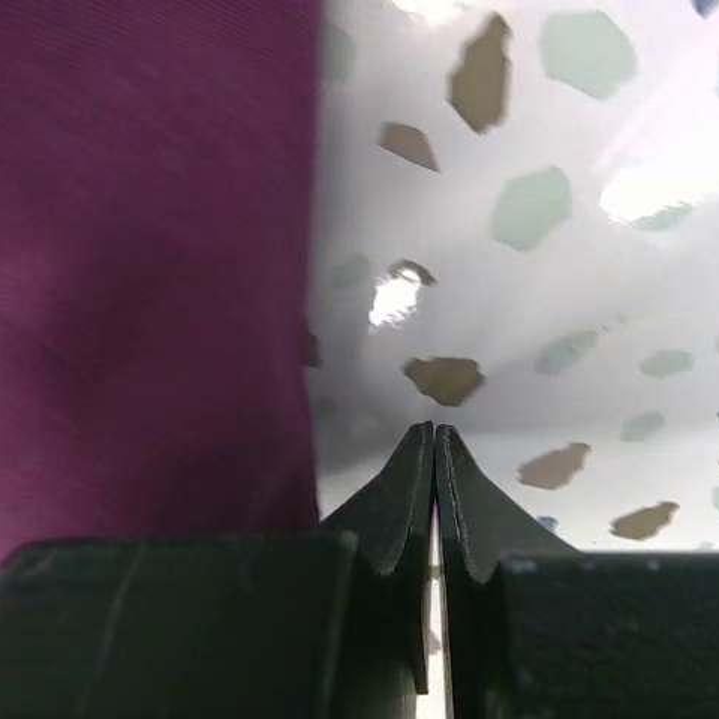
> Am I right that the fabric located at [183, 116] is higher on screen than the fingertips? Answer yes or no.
Yes.
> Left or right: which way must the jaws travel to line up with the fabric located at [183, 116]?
Going by the photo, left.
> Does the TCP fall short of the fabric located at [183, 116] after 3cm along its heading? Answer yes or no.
No.
